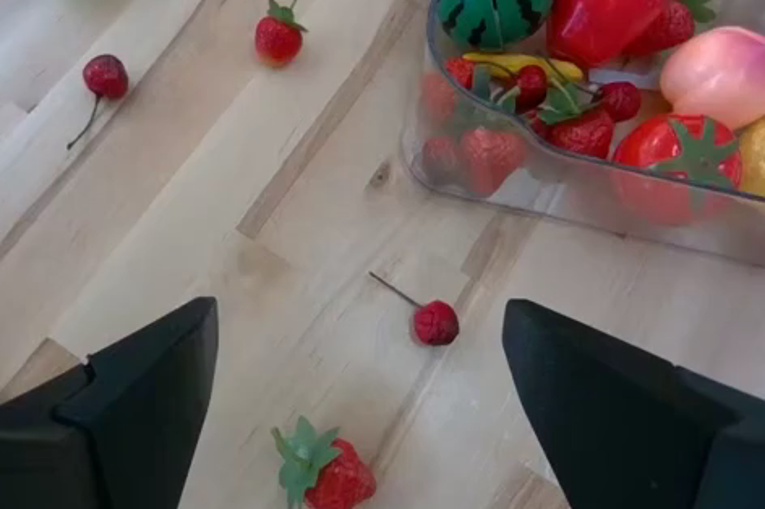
Report fingertip-to-tomato at pixel column 679, row 145 range. Roughly is fine. Answer in a sentence.
The gap from the gripper tips to the tomato at pixel column 679, row 145 is around 21 cm.

For the fingers to point straight at the strawberry at pixel column 328, row 480, how much horizontal and vertical travel is needed? Roughly is fine. Answer in a sentence.
The end effector points straight at the strawberry at pixel column 328, row 480 after shifting 1 cm to the left and 12 cm down.

Before grasping the stem at pixel column 373, row 274, should you move the gripper right? True or false?
true

If we only count the gripper's forward direction, how far is the strawberry at pixel column 328, row 480 from the fingertips? Roughly is fine. Answer in a sentence.
The gripper's remaining advance to be level with the strawberry at pixel column 328, row 480 is 8 cm.

how far forward along the approach axis is the stem at pixel column 373, row 274 relative to the finger tips
Roughly is fine. Answer in a sentence.
For the fingertips to be even with the stem at pixel column 373, row 274, the arm must advance 15 cm.

